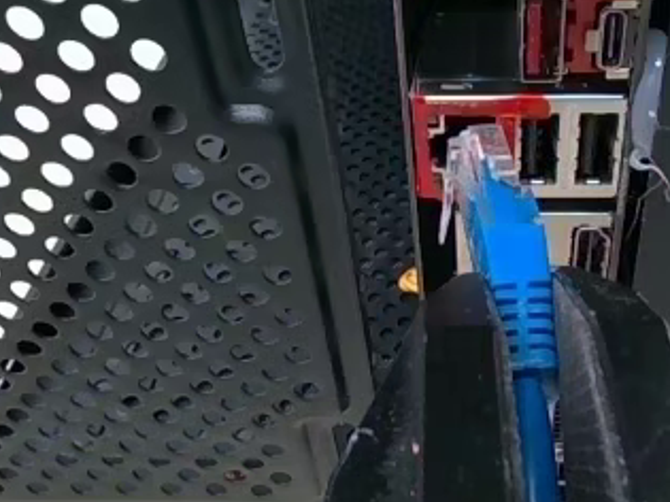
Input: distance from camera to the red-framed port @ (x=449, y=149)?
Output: ~4.9 inches.
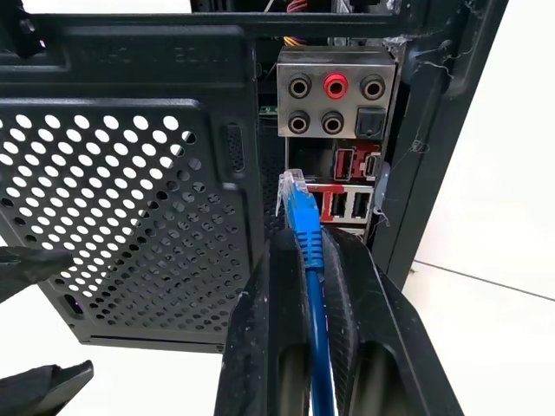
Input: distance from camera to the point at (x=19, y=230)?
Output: ~6.2 inches.
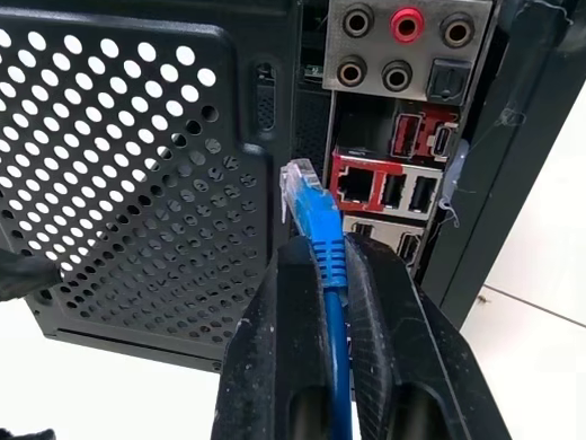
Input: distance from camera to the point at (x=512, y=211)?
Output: ~5.2 inches.
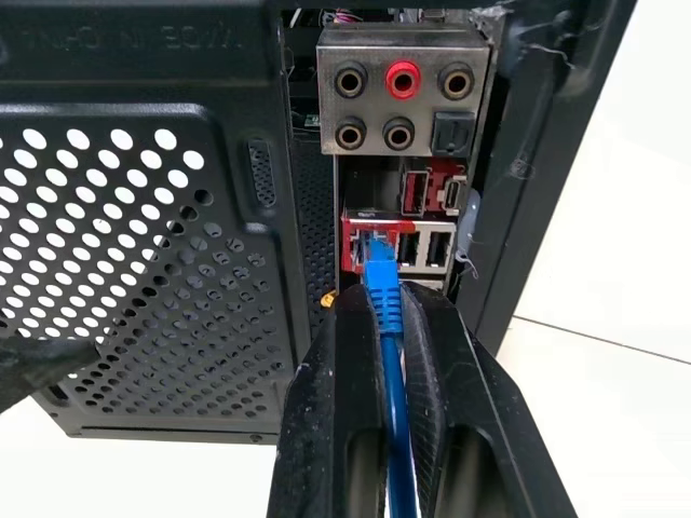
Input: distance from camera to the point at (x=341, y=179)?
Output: ~5.0 inches.
